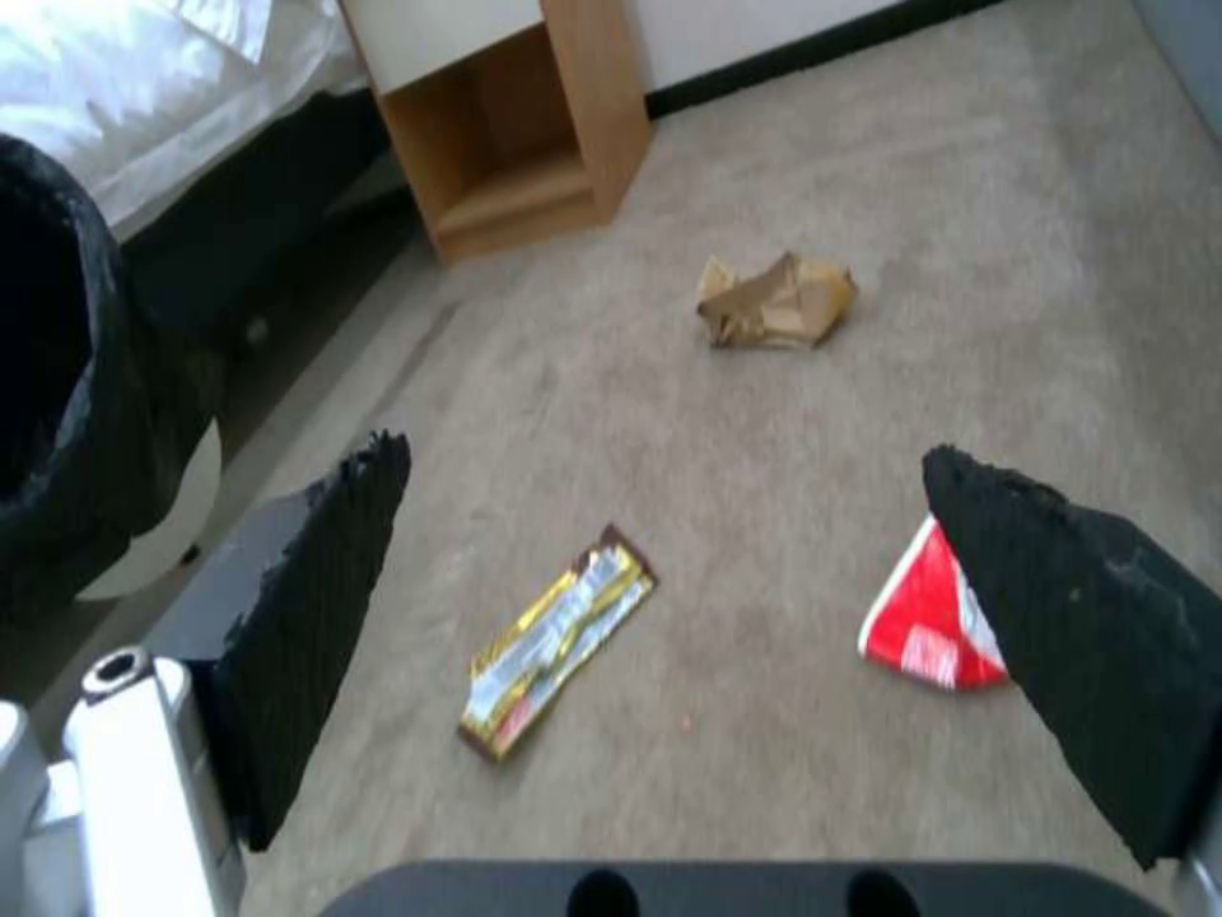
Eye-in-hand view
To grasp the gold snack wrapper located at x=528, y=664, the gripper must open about 7 cm.
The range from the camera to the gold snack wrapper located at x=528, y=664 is 54 cm.
